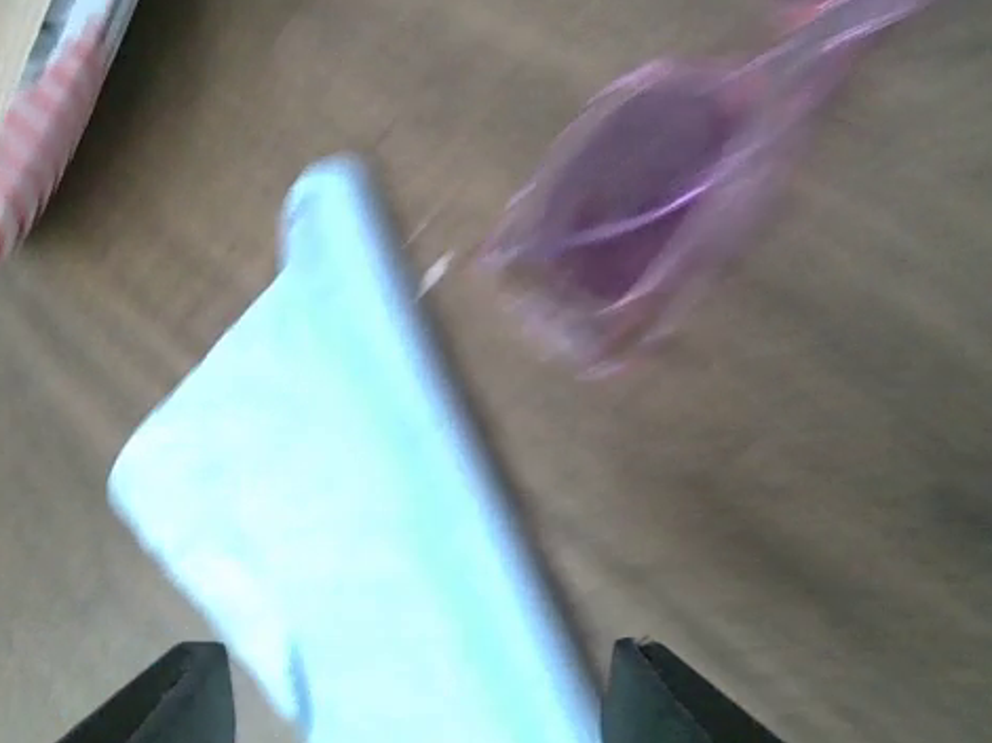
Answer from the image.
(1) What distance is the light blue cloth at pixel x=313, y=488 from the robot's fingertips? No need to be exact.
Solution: 11 cm.
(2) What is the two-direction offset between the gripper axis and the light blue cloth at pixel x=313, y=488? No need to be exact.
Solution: Left by 3 cm / down by 4 cm.
